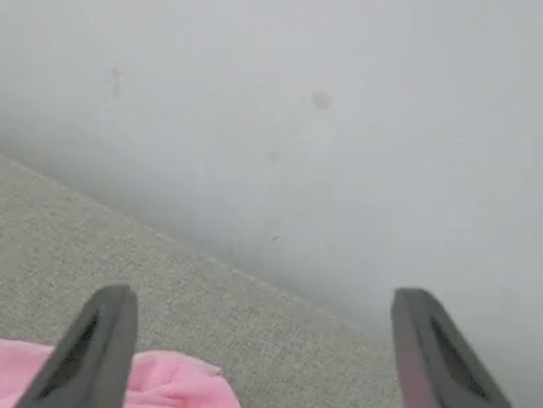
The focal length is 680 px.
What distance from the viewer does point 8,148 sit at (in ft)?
1.558

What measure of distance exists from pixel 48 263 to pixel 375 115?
17.7cm

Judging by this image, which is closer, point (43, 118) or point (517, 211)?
point (517, 211)

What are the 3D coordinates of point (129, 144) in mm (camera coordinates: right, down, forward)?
(-91, -37, 427)

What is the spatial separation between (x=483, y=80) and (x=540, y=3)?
1.69 inches

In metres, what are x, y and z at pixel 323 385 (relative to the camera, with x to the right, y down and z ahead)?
(0.023, 0.082, 0.304)

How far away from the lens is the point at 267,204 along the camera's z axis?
0.414 m

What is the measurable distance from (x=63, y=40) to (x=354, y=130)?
179 millimetres

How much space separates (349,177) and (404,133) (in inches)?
1.76

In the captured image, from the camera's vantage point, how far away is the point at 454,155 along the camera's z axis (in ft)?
1.130

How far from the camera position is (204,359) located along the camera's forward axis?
0.975 feet

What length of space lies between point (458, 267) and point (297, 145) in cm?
11.6

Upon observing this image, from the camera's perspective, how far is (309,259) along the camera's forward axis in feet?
1.406

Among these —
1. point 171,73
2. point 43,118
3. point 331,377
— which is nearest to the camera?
point 331,377

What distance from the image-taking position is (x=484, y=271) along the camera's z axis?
0.383 meters

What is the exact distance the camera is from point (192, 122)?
0.397m

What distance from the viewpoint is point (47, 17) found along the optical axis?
0.390 m

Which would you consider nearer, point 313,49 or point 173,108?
point 313,49

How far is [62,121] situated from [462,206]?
255mm

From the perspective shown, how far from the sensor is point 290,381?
300 mm

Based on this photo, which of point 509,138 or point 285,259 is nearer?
point 509,138

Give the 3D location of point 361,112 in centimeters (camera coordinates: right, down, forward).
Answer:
(4.6, -4.7, 34.9)

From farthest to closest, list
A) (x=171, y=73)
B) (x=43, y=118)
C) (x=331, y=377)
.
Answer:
(x=43, y=118) > (x=171, y=73) > (x=331, y=377)
